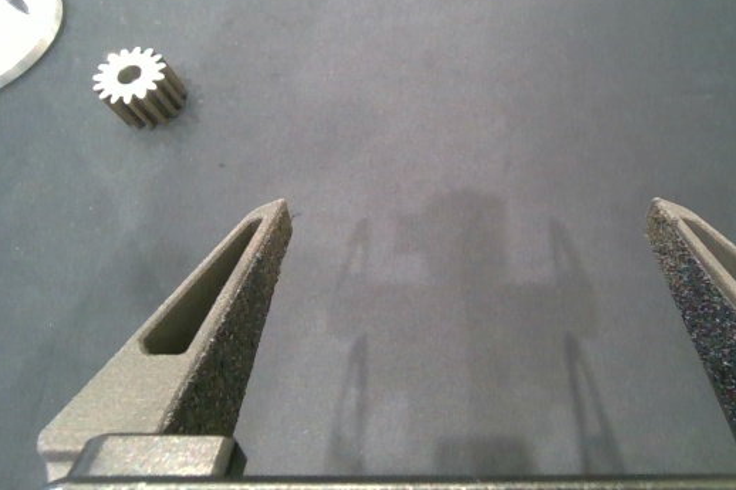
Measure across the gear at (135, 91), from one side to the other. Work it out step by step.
Physical span ≈ 4.1 cm
Edge pixels: (117, 112), (164, 61)
Apparent span = √((164 − 117)² + (112 − 61)²) = 69 px
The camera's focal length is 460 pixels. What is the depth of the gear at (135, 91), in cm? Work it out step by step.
Depth = focal length × physical span / apparent span = 460 × 4.1 / 69 = 27.3 cm
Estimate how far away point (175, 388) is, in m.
0.07
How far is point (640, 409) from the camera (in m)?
0.21
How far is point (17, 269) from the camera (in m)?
0.25
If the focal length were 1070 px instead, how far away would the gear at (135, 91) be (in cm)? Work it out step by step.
Depth = focal length × physical span / apparent span = 1070 × 4.1 / 69 = 63.6 cm
